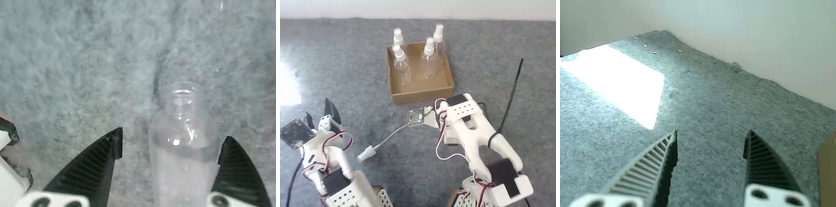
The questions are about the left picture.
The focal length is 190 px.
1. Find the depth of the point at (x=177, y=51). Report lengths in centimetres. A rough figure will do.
12 cm.
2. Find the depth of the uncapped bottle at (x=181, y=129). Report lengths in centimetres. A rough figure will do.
14 cm.
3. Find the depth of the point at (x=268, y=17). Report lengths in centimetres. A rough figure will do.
10 cm.
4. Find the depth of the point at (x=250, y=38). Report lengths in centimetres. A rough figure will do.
11 cm.
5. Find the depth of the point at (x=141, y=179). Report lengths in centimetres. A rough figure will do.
17 cm.
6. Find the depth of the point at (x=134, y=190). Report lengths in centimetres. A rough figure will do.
18 cm.
